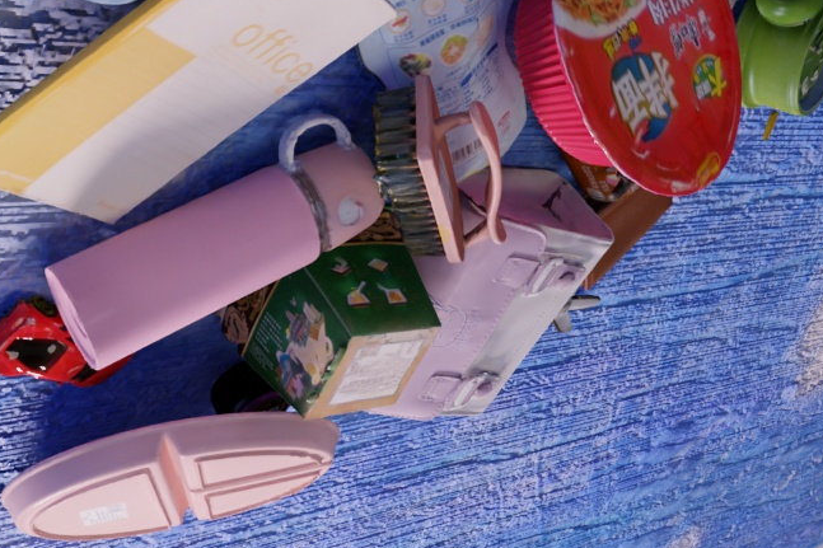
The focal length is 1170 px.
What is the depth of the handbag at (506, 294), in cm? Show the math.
Opposite edges: (560, 174), (375, 414)
True size across the line of sight ~ 22.8 cm
Size in the image = sqrt((560 - 375)**2 + (414 - 174)**2) = 303 px
Depth = focal length * true size / size in the image = 1170 * 22.8 / 303 = 88.0 cm
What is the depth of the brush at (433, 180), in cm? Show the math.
Opposite edges: (429, 78), (448, 261)
True size across the line of sight ~ 11.4 cm
Size in the image = sqrt((448 - 429)**2 + (261 - 78)**2) = 184 px
Depth = focal length * true size / size in the image = 1170 * 11.4 / 184 = 72.5 cm
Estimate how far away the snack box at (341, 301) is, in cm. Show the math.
Opposite edges: (214, 410), (423, 285)
True size across the line of sight ~ 16.4 cm
Size in the image = sqrt((423 - 214)**2 + (410 - 285)**2) = 244 px
Depth = focal length * true size / size in the image = 1170 * 16.4 / 244 = 78.6 cm
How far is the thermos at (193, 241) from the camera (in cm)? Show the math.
Opposite edges: (67, 329), (366, 154)
True size across the line of sight ~ 20.5 cm
Size in the image = sqrt((366 - 67)**2 + (329 - 154)**2) = 346 px
Depth = focal length * true size / size in the image = 1170 * 20.5 / 346 = 69.3 cm
